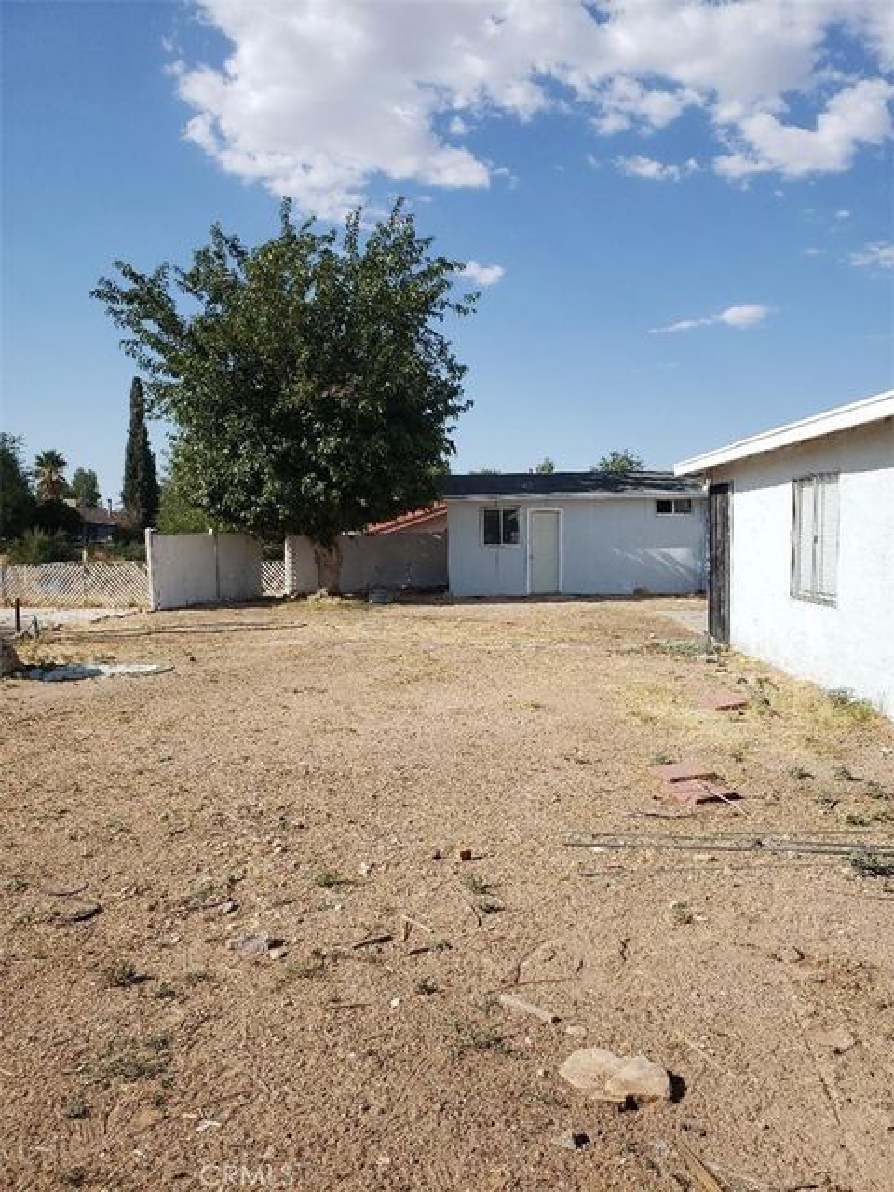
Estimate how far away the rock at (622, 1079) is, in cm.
275.6
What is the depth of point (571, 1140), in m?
2.500
